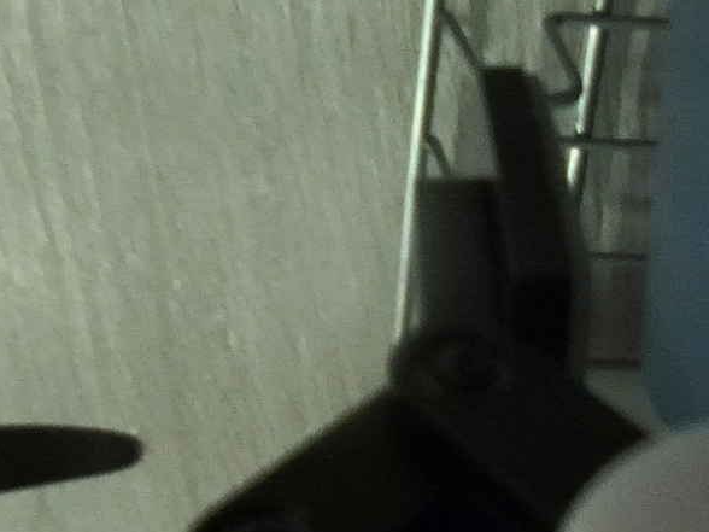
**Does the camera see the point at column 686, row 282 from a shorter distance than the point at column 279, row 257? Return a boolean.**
True

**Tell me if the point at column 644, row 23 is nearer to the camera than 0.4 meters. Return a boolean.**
True

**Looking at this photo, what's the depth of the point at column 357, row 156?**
It's roughly 0.276 meters from the lens.

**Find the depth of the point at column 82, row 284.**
It's roughly 0.289 meters from the lens.

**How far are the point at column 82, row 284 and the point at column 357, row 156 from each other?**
About 0.067 meters apart.

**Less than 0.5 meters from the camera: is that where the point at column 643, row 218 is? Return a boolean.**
True

